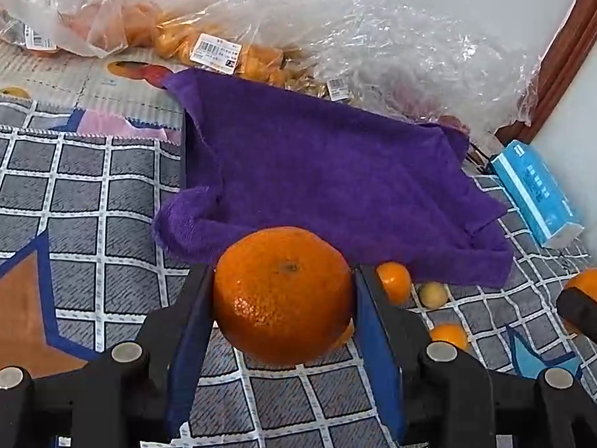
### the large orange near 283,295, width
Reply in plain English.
1.5 inches

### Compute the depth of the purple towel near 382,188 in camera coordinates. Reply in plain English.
It's roughly 16.2 inches from the lens.

